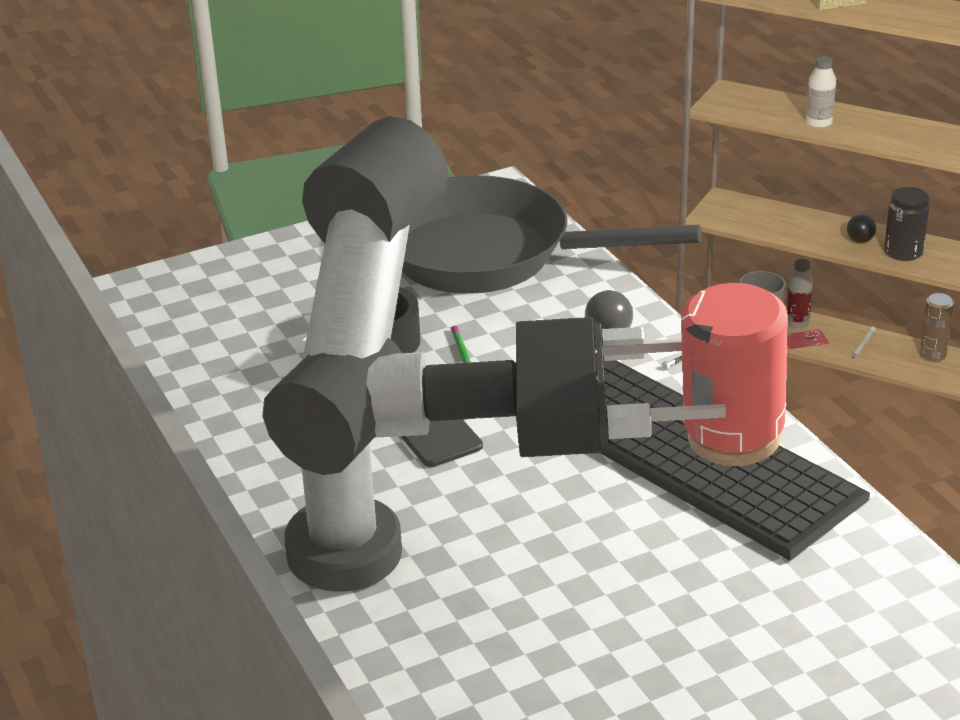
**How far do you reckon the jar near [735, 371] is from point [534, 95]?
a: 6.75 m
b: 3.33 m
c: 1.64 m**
b: 3.33 m

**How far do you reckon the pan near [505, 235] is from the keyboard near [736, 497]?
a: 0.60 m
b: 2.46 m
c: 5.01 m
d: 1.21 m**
a: 0.60 m

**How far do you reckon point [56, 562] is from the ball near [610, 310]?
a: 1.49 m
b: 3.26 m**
a: 1.49 m

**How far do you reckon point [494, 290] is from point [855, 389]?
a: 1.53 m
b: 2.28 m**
a: 1.53 m

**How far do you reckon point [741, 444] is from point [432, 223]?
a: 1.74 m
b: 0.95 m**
b: 0.95 m

